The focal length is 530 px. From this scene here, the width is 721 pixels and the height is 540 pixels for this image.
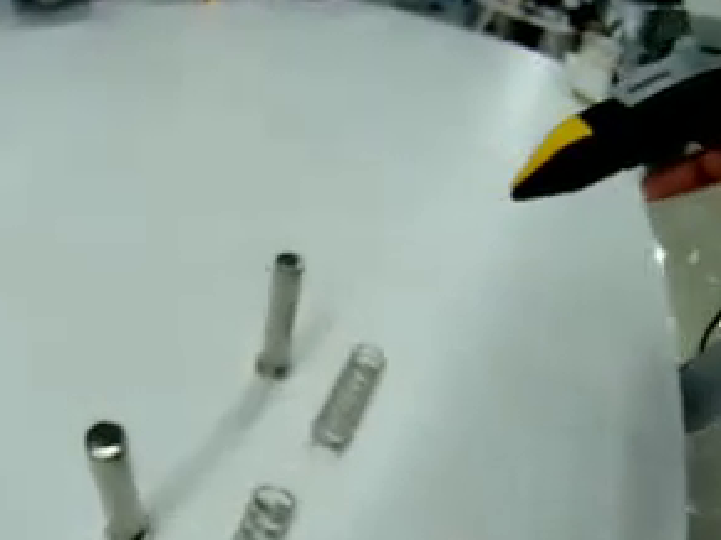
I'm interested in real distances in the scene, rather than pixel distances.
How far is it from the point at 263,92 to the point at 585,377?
43.3 cm

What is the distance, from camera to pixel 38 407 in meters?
0.177

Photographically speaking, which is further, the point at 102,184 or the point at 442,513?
the point at 102,184

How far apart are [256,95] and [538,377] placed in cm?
41.4

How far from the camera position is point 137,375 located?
8.07 inches

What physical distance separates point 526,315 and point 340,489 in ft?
0.555

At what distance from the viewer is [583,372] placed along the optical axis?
10.78 inches

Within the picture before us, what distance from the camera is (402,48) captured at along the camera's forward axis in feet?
3.113

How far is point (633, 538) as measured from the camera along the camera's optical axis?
0.623 ft

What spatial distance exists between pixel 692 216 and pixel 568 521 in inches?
148.84

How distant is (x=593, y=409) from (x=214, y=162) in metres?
0.306

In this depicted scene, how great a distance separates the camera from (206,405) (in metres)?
0.201

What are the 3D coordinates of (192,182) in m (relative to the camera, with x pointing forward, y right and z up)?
(0.349, -0.115, 0.063)

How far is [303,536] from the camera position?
0.165 m

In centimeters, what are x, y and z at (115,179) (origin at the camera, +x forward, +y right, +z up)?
(33.4, -16.8, 6.7)

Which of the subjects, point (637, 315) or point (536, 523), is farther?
point (637, 315)

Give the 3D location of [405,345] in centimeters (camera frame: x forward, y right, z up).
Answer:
(25.9, 2.2, -3.7)

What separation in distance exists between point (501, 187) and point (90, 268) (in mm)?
349

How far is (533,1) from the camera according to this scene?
16.425ft

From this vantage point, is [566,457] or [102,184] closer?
[566,457]

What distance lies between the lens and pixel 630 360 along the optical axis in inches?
11.61

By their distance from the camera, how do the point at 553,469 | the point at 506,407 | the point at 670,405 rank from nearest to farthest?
the point at 553,469, the point at 506,407, the point at 670,405

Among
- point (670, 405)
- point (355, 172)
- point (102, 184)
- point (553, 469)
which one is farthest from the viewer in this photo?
point (355, 172)
